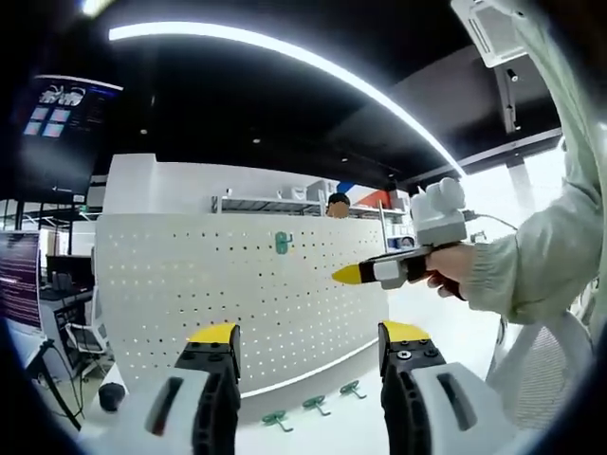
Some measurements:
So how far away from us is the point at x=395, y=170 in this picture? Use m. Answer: 4.16 m
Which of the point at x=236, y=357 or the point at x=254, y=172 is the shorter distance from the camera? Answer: the point at x=236, y=357
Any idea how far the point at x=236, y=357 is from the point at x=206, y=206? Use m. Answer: 2.86 m
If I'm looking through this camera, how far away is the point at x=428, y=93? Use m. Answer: 1.91 m
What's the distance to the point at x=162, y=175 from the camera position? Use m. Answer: 2.24 m
